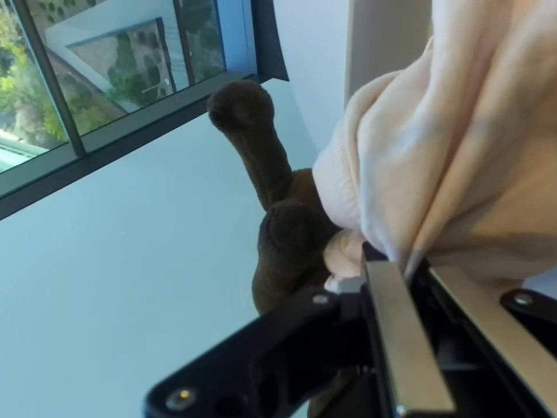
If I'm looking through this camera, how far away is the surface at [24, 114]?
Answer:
Approximately 80.2 inches
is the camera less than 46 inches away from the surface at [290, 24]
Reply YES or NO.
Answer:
YES
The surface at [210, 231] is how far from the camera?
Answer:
Approximately 44.2 inches
